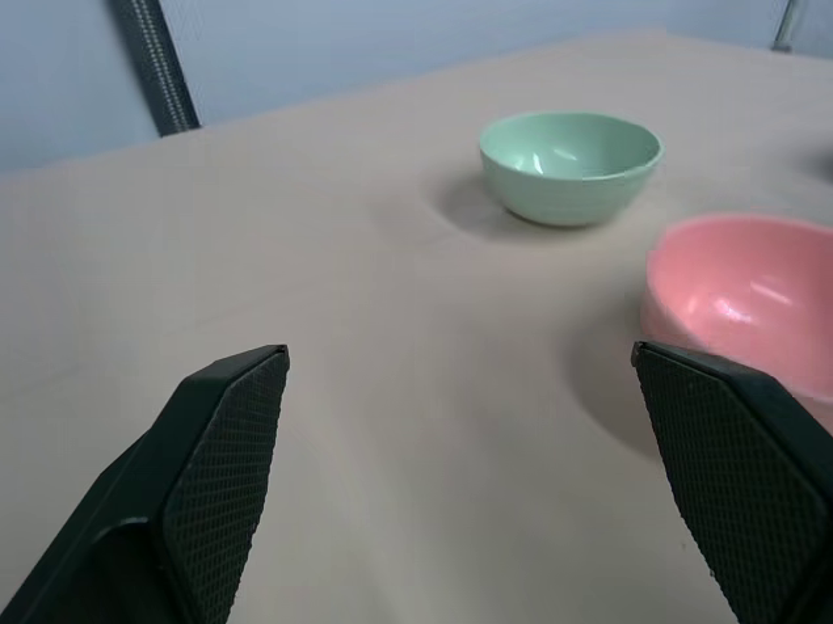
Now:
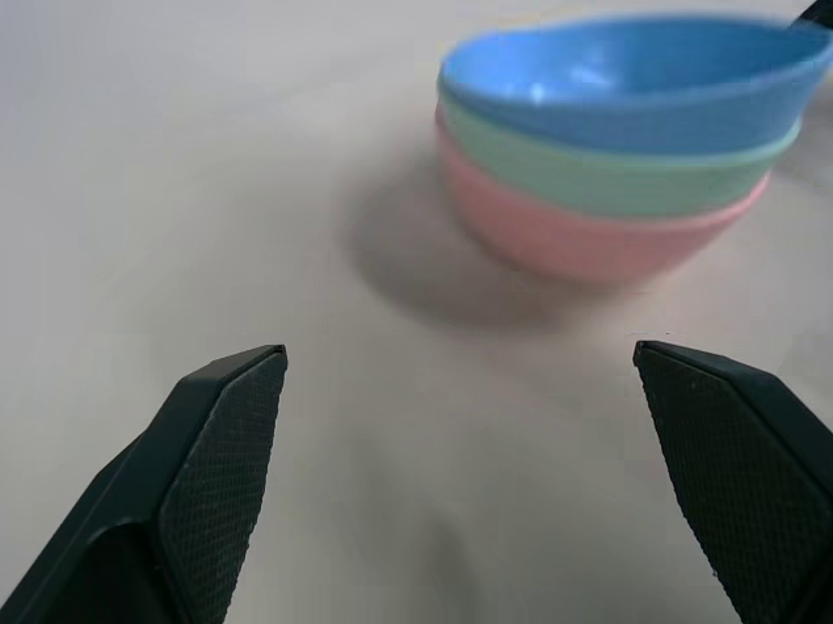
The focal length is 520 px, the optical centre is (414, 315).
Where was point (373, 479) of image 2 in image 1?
[533, 561]
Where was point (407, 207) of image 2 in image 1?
[560, 323]
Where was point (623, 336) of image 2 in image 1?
hidden
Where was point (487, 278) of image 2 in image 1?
[634, 392]
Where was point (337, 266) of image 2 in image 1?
[500, 372]
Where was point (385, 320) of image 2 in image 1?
[541, 423]
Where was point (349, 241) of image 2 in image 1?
[510, 351]
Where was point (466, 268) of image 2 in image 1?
[614, 381]
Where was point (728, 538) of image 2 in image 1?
on the gripper
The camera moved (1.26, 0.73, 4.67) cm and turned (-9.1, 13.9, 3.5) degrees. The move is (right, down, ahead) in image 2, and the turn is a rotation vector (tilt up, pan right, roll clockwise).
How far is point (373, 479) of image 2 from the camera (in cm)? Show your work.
Match in image 1: (533, 561)
Lens distortion: small
Without the rotation = (533, 561) rotated by (9.1, -13.9, -3.5) degrees = (413, 458)
Shift in x = 413 - 373 = 40 px
Pixels from centre = 413 - 414 = -1 px
Depth = (focal length * move right - pixels from centre * move ahead) / shift = (520 * 1.26 - (-1) * 4.67) / 40 = (655.2 - (-4.67)) / 40 = 659.87 / 40 = 16.5 cm
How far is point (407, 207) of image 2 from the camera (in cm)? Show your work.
Match in image 1: (560, 323)
Lens distortion: small
Without the rotation = (560, 323) rotated by (9.1, -13.9, -3.5) degrees = (429, 236)
Shift in y = 236 - 207 = 29 px
Pixels from centre = 236 - 315 = -79 px
Depth = (focal length * move down - pixels from centre * move ahead) / shift = (520 * 0.73 - (-79) * 4.67) / 29 = (379.6 - (-368.93)) / 29 = 748.53 / 29 = 25.8 cm
